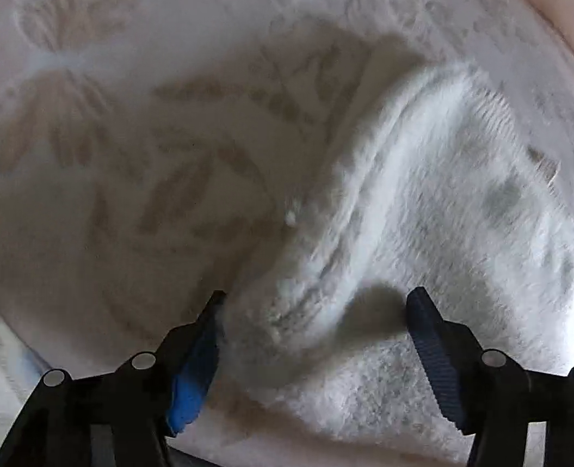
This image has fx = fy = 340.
Given 0.3 metres, is the surface at 320,26 nearer the camera than that? Answer yes or no.

Yes

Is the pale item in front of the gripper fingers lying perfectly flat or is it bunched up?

It is bunched up, with thick folds and creases.

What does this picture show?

A close-up from a gripper camera shows a crumpled pale grey-white fabric item lying on patterned pinkish-beige fabric, with dark gripper fingers at the bottom edge.

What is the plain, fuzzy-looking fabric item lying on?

A patterned, pinkish-beige fabric

